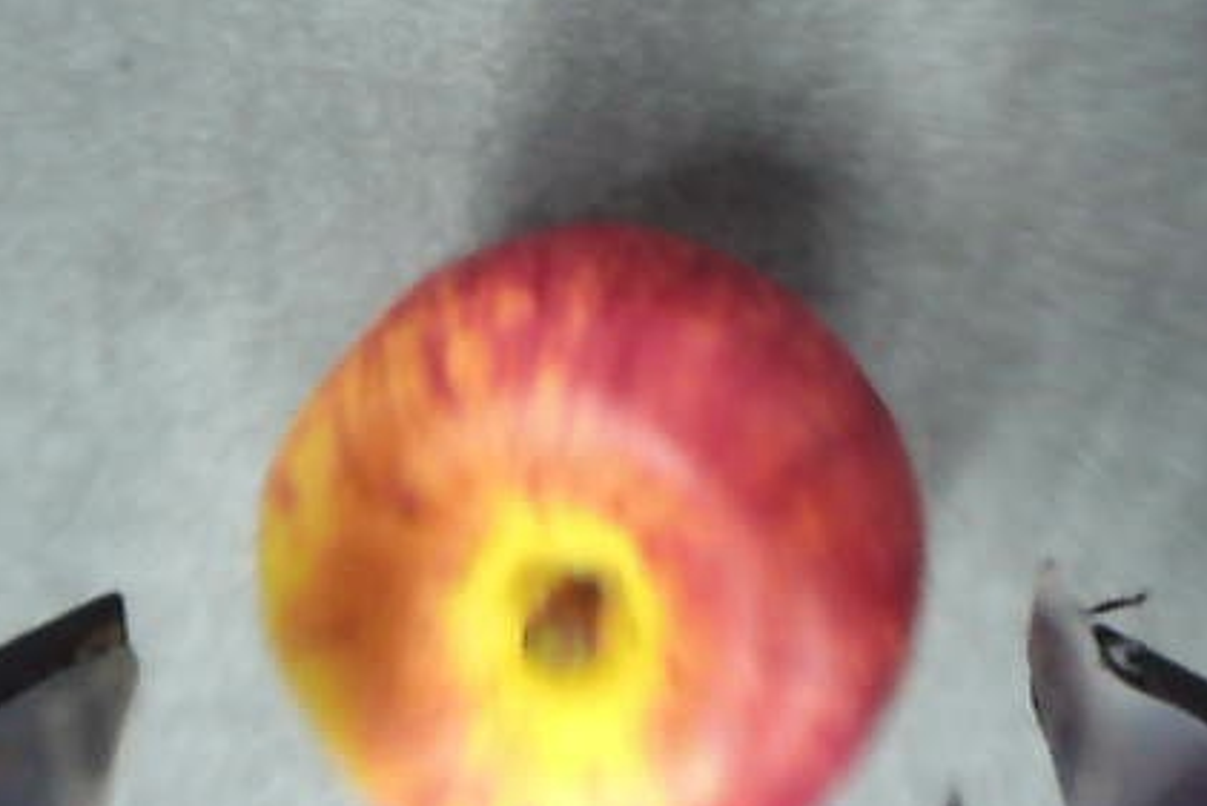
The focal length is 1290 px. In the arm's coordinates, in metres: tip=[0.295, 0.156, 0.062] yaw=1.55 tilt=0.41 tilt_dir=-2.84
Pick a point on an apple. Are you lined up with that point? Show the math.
Apple: pixel (589, 563)
Where the gripper would land: (594, 632)
Error right in the picture ≈ 0.001 m
Error up in the picture ≈ 0.008 m
Picture right, in the arm's axes = (cos(yaw), sin(yaw)) = (cos(1.55), sin(1.55)) = (0.021, 1.000)
Picture up, in the arm's axes = (-sin(yaw), cos(yaw)) = (-1.000, 0.021)
Move = error right * picture right + error up * picture up = 0.001 * (0.021, 1.000) + 0.008 * (-1.000, 0.021) = (-0.008, 0.001) m
Target = tip + move = (0.295, 0.156) + (-0.008, 0.001) = (0.287, 0.157) m
Length of the move = sqrt((-0.008)^2 + 0.001^2) = 0.008 m
Lined up (within 0.02 m)? 0.008 < 0.02, so yes
